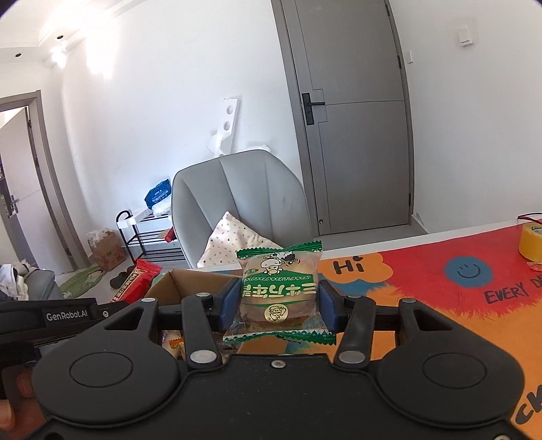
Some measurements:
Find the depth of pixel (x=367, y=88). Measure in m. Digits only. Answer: 1.480
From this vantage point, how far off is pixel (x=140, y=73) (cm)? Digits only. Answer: 150.1
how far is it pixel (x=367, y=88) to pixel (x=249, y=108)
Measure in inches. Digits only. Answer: 32.5
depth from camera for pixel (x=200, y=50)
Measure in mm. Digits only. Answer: 1432
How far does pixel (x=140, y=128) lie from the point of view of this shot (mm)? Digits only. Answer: 1690
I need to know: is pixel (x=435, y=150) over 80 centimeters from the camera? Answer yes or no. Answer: yes
